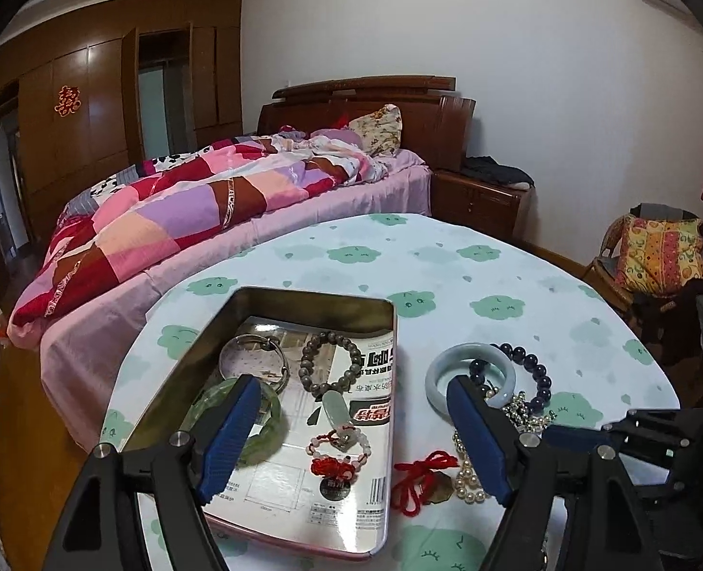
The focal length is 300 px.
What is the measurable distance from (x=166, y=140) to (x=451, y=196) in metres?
3.56

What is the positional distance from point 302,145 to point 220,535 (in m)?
1.69

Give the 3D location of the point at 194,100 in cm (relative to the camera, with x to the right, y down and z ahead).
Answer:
(-166.9, -200.8, 238.4)

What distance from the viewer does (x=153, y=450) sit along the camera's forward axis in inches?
2.42

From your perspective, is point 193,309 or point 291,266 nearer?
point 193,309

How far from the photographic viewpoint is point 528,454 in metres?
0.06

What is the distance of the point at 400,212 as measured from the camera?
1.43 metres

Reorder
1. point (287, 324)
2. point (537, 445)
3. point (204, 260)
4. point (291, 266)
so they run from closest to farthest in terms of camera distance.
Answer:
point (537, 445) < point (287, 324) < point (291, 266) < point (204, 260)

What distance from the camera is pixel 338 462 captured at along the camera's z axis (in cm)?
15.8

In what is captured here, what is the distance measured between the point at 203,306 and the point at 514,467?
0.32 metres

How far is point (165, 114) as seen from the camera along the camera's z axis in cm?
278.5

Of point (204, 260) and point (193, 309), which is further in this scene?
point (204, 260)

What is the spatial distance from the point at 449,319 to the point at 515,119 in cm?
176.1

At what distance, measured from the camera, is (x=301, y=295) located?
26.2 centimetres

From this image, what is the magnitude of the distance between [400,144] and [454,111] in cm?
41.7

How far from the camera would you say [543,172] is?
4.691 feet

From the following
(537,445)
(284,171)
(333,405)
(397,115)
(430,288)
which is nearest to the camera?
(537,445)

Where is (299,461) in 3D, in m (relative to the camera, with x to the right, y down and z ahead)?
(-0.035, 0.114, 0.167)

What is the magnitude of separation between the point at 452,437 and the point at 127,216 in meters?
0.95

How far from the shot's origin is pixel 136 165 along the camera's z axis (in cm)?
151.0

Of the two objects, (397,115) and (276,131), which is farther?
(276,131)

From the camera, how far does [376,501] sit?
0.465ft

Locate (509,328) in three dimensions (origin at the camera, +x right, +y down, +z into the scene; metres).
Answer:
(0.167, 0.044, 0.279)
